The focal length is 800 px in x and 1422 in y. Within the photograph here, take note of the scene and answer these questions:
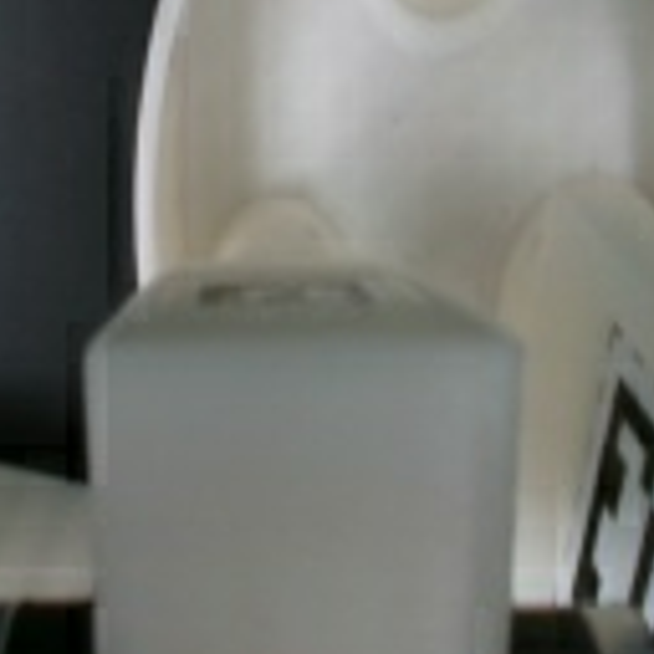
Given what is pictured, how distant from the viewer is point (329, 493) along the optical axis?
0.074 metres

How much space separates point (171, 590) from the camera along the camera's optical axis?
0.074 meters

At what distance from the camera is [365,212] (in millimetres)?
158

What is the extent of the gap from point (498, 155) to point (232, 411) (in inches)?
3.73

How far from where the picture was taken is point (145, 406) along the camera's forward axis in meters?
0.071

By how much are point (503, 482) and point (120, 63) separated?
0.106m

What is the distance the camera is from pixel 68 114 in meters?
0.160

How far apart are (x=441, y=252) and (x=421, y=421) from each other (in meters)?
0.087

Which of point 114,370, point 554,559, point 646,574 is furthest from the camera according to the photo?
point 554,559

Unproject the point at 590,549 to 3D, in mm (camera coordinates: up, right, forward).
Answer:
(-19, 40, 131)

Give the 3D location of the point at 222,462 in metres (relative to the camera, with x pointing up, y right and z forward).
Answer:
(-0.007, -0.009, 0.072)

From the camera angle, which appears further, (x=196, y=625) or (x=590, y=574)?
(x=590, y=574)

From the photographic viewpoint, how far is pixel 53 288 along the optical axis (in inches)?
6.61

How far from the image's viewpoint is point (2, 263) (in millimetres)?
166

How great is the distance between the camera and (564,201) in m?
0.148

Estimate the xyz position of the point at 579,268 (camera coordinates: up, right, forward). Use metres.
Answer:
(0.006, 0.041, 0.137)

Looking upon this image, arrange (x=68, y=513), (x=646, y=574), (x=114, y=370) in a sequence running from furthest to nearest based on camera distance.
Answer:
(x=68, y=513)
(x=646, y=574)
(x=114, y=370)

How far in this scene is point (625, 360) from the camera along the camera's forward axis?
0.124m

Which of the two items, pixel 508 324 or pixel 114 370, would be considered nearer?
pixel 114 370

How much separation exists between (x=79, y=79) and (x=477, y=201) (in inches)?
3.15

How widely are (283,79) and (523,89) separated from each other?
4.4cm

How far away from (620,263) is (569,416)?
0.019 metres

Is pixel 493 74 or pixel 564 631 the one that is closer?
pixel 564 631
